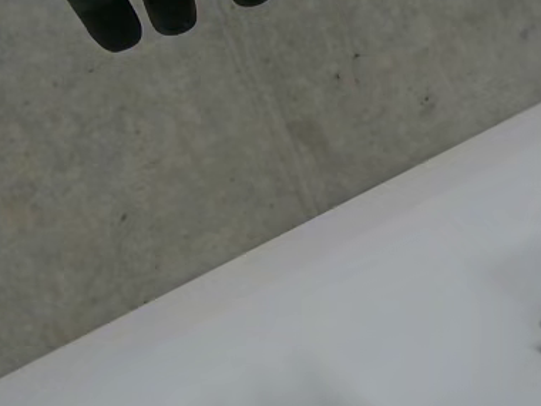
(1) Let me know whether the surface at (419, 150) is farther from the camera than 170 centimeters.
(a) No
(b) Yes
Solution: a
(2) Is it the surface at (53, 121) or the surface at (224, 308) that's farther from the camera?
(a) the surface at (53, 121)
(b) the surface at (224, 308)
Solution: a
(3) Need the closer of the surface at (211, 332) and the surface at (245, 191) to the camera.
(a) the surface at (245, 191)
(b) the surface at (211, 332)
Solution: b
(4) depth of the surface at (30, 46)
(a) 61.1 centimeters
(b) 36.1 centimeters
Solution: a
